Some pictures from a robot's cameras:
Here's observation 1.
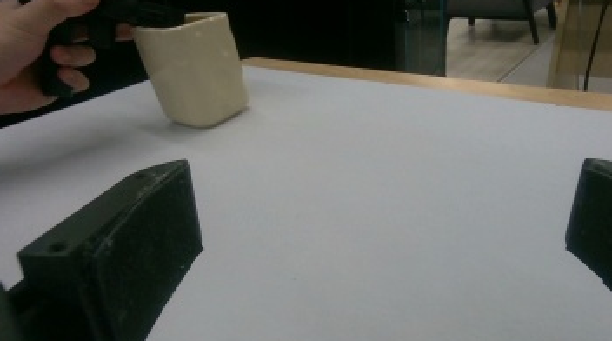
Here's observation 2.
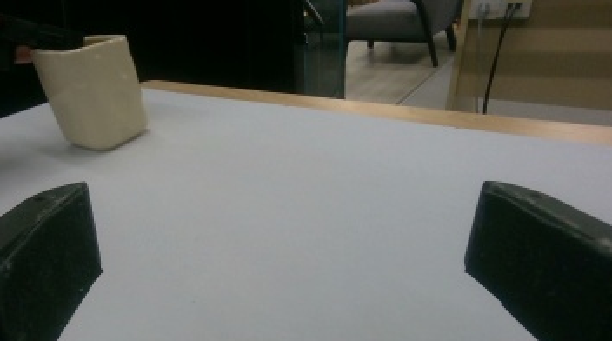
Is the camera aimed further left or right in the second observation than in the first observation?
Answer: Right
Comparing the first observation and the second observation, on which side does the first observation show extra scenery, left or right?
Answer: Left
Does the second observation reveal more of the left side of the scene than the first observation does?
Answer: No
